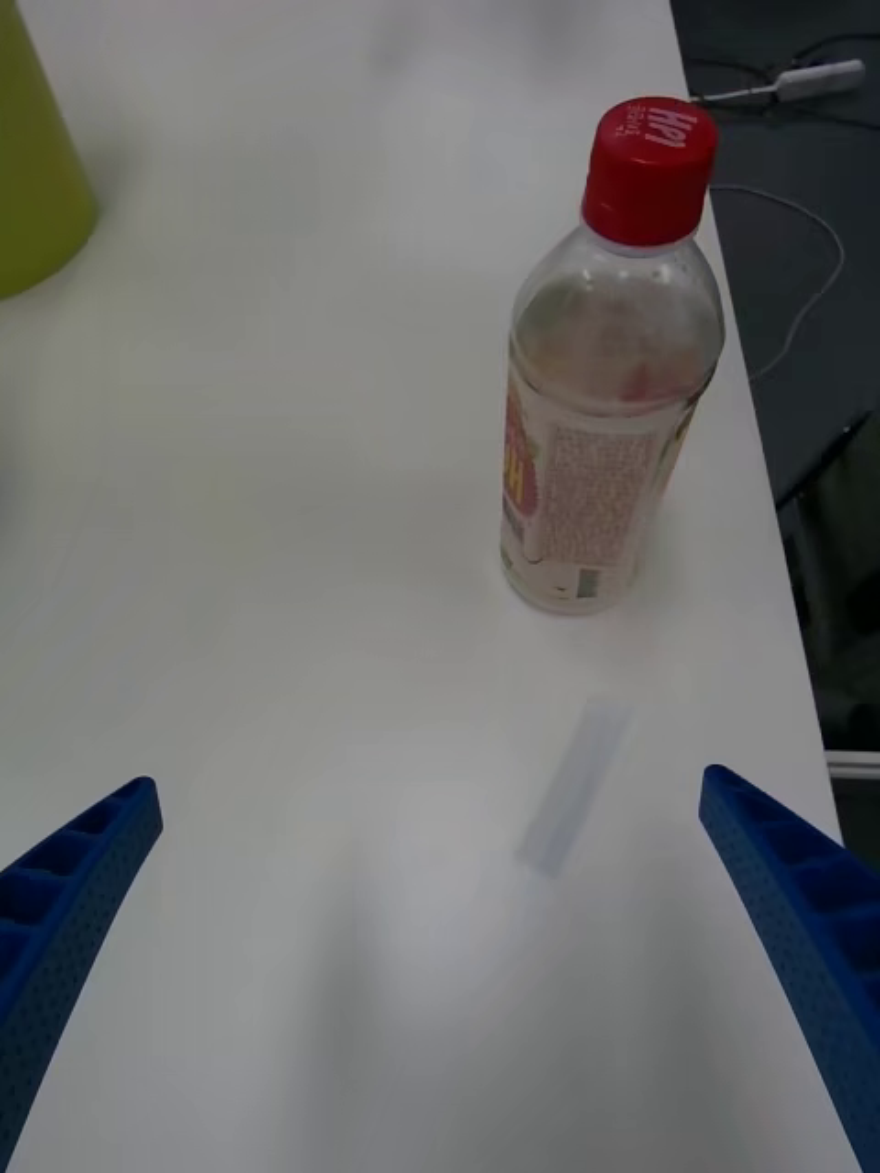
The camera sees the plastic bottle near (607,394) at a depth of 218 mm.
The Euclidean distance from the plastic bottle near (607,394) to the green bin near (33,167) measures 421 mm.
The real-world width of the plastic bottle near (607,394) is close to 63 mm.
The distance from the camera to the green bin near (33,167) is 437 mm.
